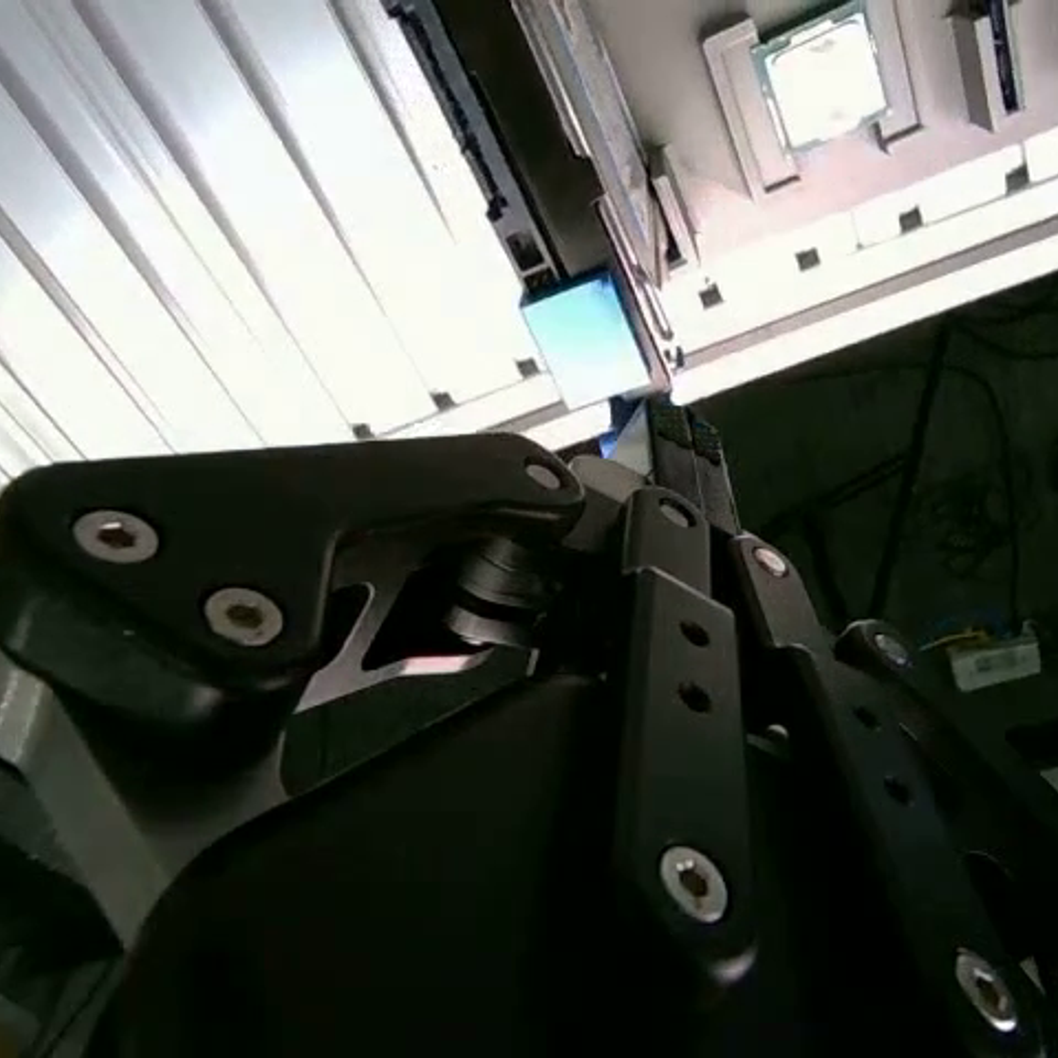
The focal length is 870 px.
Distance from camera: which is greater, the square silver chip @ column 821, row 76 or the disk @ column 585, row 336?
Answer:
The square silver chip, it's more distant.
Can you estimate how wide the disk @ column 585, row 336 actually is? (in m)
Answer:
I'd say 0.021 m.
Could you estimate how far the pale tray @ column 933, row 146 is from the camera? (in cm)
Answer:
I'd estimate 30.4 cm.
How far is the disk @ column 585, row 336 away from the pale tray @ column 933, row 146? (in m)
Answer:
approx 0.191 m
